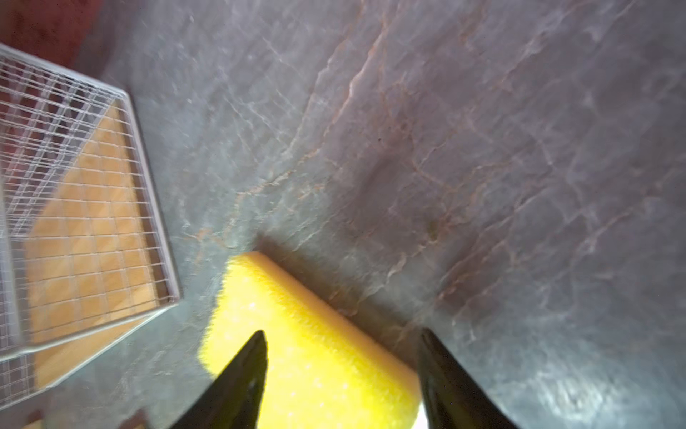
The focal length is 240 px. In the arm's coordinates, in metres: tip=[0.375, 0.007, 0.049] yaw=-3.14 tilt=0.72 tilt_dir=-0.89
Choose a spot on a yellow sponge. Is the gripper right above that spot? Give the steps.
Yellow sponge: at (337, 381)
Spot straight below the gripper: (367, 318)
Gap right in the picture ≈ -0.006 m
Gap up in the picture ≈ -0.019 m
Picture right, in the arm's axes = (cos(yaw), sin(yaw)) = (cos(-3.14), sin(-3.14)) = (-1.000, -0.002)
Picture up, in the arm's axes = (-sin(yaw), cos(yaw)) = (0.002, -1.000)
Move = gap right · picture right + gap up · picture up = -0.006 · (-1.000, -0.002) + (-0.019) · (0.002, -1.000) = (0.006, 0.019) m
Goal = tip + move = (0.375, 0.007) + (0.006, 0.019) = (0.381, 0.026) m
Length of the move = √(0.006² + 0.019²) = 0.01992 m
Lined up (within 0.02 m)? 0.01992 < 0.02, so yes
